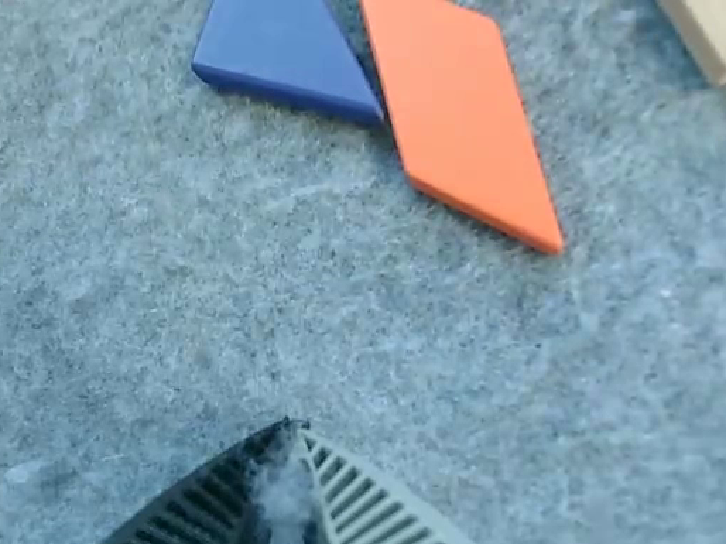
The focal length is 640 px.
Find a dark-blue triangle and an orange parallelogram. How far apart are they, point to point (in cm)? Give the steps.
Dark-blue triangle: pixel (280, 50), depth ≈ 13.8 cm
Orange parallelogram: pixel (452, 98), depth ≈ 12.8 cm
Offset in the image plane ≈ 3.8 cm
Depth offset = 13.8 - 12.8 = 1.0 cm
Total distance = √(offset in the image plane² + depth offset²) = √(3.8² + 1.0²) = 3.9 cm
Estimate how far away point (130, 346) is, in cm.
15.4
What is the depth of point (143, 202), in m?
0.157
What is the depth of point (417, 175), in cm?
12.9
